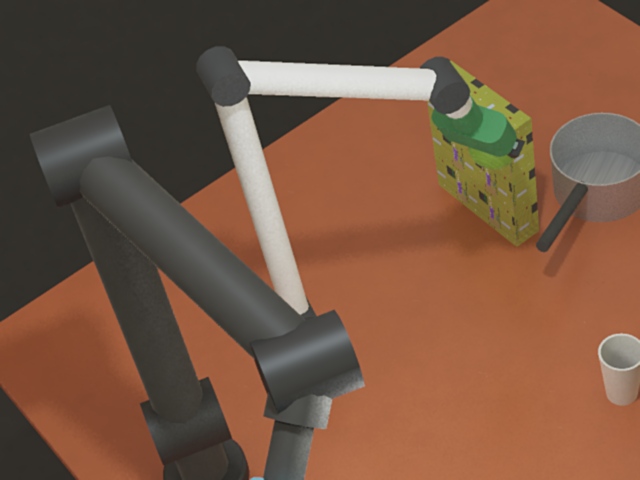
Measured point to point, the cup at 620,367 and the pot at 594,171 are 0.44 metres apart.
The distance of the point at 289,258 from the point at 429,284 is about 0.38 metres.
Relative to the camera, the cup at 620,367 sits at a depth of 2.37 metres.
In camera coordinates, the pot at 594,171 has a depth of 2.68 metres.
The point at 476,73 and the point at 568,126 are 0.30 metres apart.
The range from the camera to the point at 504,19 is 2.98 metres.
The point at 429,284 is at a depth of 2.58 metres.
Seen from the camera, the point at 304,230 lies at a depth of 2.70 metres.
